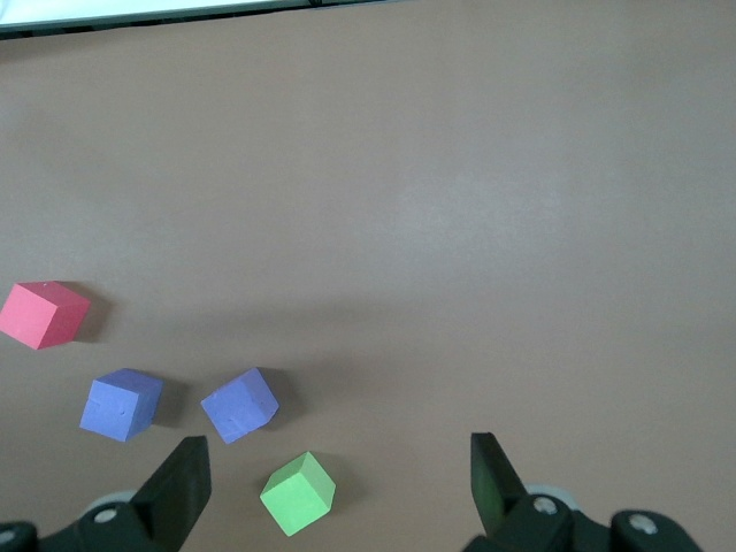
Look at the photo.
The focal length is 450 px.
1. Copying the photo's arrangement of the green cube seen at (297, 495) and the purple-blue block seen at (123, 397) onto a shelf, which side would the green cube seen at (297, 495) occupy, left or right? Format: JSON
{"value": "right"}
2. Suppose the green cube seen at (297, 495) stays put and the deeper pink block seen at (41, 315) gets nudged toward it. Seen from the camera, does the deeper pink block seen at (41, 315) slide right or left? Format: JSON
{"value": "right"}
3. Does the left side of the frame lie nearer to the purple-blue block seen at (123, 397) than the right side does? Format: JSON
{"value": "yes"}
